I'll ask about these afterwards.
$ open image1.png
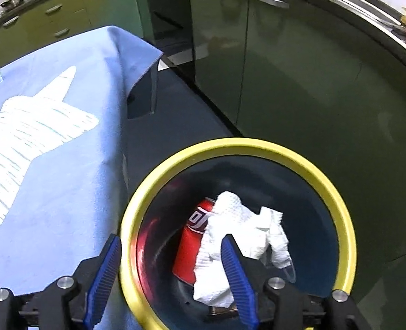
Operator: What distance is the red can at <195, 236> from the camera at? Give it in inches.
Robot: 10.7 inches.
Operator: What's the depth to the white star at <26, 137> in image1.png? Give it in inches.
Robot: 8.1 inches.
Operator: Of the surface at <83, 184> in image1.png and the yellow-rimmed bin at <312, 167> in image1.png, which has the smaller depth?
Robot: The surface at <83, 184> in image1.png.
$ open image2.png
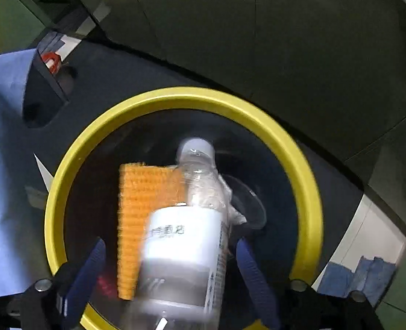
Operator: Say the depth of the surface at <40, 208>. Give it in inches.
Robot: 7.4 inches.
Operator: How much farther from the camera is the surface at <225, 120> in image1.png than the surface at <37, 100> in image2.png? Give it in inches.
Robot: 31.8 inches.
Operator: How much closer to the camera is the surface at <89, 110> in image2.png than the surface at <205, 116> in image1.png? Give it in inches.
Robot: 8.6 inches.
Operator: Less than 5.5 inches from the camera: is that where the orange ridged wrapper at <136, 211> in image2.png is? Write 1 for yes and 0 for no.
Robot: 0
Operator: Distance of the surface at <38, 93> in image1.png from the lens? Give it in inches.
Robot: 9.9 inches.
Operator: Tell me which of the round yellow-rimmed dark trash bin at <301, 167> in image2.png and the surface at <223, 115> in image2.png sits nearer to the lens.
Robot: The round yellow-rimmed dark trash bin at <301, 167> in image2.png.
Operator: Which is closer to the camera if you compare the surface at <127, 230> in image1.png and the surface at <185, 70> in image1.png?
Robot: The surface at <127, 230> in image1.png.
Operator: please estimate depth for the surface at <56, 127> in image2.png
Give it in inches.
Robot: 40.2 inches.
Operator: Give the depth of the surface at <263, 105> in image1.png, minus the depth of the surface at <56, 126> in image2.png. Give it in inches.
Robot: -7.8 inches.
